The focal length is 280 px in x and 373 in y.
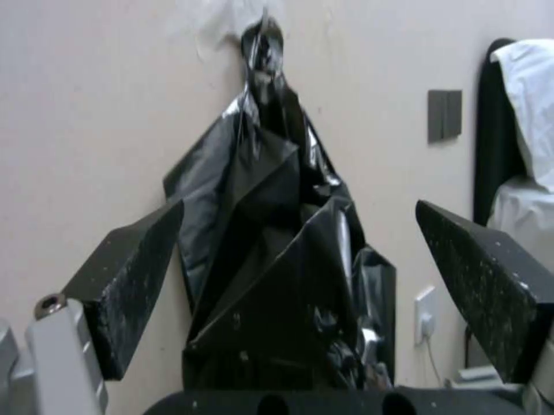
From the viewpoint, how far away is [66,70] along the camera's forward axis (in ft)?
0.862

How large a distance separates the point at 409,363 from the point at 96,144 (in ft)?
2.367

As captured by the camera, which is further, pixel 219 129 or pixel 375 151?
pixel 375 151

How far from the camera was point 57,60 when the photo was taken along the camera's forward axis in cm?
25.9

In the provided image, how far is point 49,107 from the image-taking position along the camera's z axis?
25.6 centimetres

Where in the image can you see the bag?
[277, 242]

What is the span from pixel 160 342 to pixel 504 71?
0.981 meters

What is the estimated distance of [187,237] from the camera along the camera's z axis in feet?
1.030

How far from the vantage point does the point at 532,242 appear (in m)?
0.763

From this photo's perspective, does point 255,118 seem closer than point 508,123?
Yes

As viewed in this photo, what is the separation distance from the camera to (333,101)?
49.0 centimetres

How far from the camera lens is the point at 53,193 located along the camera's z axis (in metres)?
0.259

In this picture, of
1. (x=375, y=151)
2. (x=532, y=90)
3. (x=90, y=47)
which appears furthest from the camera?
(x=532, y=90)

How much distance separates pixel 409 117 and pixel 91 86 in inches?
23.12

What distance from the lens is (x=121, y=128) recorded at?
0.292m

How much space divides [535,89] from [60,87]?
1.060 meters

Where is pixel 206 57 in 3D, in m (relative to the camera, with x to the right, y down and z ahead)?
(-0.085, -0.139, 0.345)

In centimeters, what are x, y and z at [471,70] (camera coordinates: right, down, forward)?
(54.0, -28.8, 77.5)
